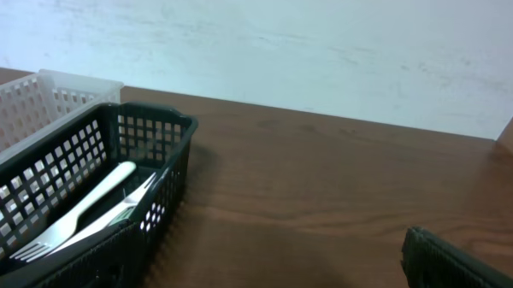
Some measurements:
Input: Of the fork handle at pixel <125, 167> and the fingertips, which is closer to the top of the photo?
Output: the fork handle at pixel <125, 167>
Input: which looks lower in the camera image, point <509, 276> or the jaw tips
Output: point <509, 276>
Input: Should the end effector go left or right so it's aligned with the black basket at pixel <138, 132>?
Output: left
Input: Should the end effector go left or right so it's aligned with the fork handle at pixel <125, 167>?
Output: left
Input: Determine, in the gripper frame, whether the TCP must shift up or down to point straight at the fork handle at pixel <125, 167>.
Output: down
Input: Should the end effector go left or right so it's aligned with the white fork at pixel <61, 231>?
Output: left
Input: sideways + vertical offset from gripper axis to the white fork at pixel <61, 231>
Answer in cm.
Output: left 20.4 cm, down 11.7 cm
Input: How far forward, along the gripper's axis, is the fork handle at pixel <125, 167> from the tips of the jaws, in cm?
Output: 23.9 cm
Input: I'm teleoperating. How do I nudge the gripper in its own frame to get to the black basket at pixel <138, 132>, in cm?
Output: left 17.3 cm, down 6.5 cm, forward 26.1 cm
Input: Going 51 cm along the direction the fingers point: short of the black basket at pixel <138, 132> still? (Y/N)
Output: N
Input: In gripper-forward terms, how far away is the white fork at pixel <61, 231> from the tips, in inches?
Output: 5.3 in
